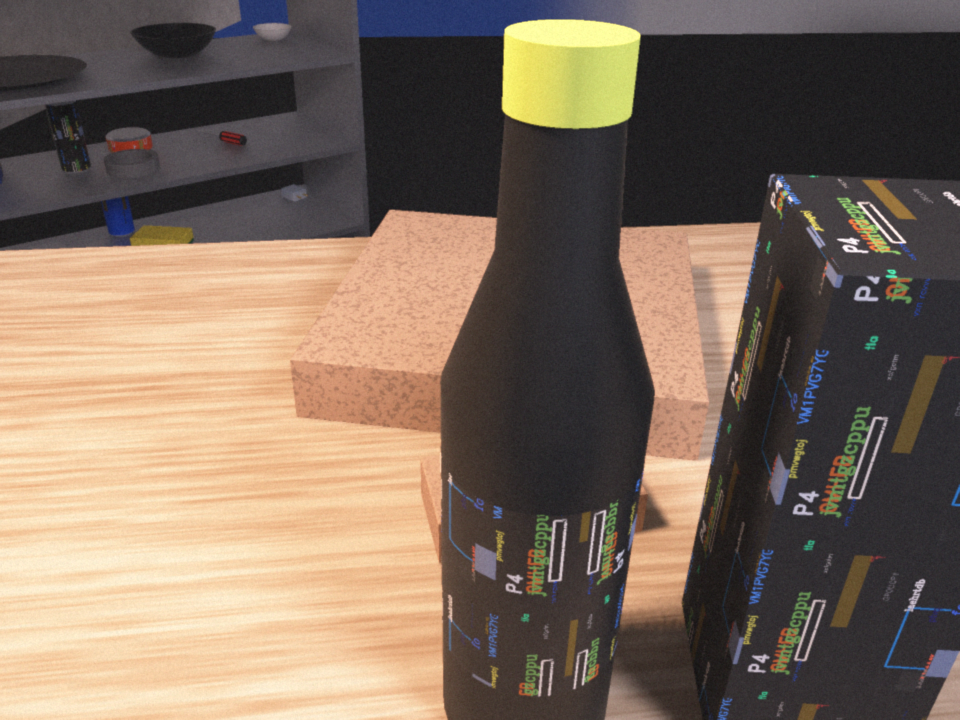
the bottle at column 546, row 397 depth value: 208 mm
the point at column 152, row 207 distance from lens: 2430 mm
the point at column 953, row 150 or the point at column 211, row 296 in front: the point at column 211, row 296
